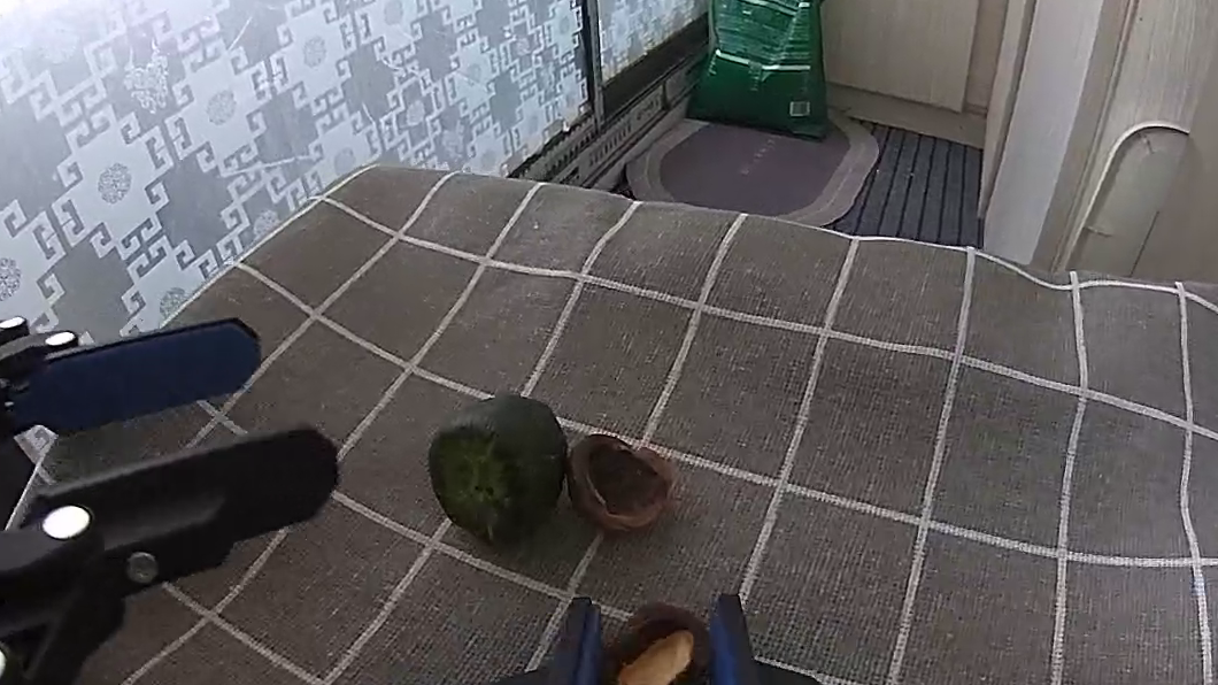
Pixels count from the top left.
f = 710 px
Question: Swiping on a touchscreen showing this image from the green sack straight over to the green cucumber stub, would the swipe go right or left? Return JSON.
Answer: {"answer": "left"}

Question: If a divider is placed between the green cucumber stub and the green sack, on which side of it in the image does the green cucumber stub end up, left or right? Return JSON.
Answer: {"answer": "left"}

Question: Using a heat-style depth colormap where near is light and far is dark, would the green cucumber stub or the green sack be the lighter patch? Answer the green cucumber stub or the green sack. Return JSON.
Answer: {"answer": "the green cucumber stub"}

